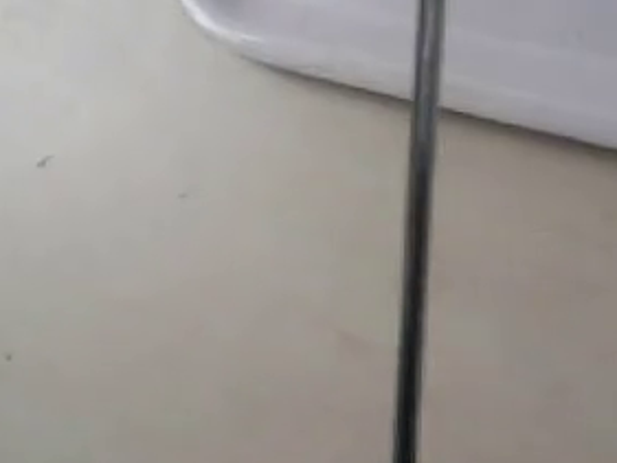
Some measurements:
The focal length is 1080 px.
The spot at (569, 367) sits 0.22 meters from the camera.
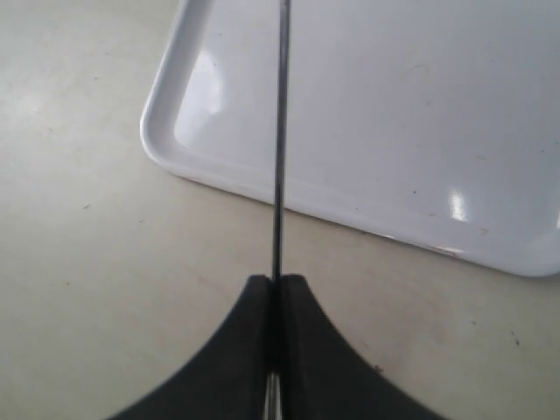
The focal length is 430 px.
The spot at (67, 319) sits 0.27 meters from the camera.
